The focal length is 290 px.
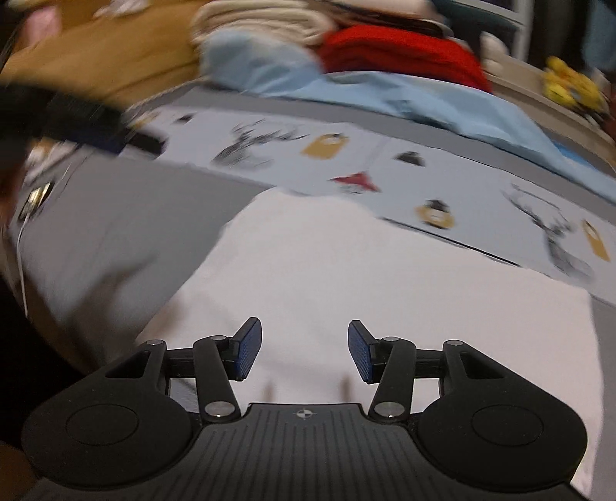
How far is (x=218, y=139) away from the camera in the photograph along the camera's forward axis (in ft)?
1.992

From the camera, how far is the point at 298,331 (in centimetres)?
27.5

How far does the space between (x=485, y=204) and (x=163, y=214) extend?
21.59 inches

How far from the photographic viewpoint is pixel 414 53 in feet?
2.147

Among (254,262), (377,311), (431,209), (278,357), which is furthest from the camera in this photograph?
(431,209)

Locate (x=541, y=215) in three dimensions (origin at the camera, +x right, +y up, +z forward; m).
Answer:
(0.464, 0.084, 0.422)

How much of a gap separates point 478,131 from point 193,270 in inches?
30.74

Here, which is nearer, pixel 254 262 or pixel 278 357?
pixel 278 357

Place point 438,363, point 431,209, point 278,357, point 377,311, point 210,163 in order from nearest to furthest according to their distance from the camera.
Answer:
point 438,363 < point 278,357 < point 377,311 < point 431,209 < point 210,163

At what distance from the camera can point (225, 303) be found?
29.5 cm

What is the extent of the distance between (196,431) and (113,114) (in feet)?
0.622

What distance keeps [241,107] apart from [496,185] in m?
0.729

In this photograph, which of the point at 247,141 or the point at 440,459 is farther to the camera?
the point at 247,141

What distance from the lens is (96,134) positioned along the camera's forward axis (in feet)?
0.453

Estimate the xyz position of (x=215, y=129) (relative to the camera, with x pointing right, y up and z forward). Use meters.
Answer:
(-0.229, 0.326, 0.657)

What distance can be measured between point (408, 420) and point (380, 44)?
950mm

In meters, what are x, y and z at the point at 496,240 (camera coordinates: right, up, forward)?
(0.291, 0.027, 0.371)

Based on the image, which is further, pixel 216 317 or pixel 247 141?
pixel 247 141

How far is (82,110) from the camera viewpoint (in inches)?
4.61

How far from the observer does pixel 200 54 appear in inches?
39.90

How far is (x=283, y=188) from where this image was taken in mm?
452

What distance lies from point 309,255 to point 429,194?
254mm

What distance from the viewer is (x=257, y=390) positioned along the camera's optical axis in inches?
9.09
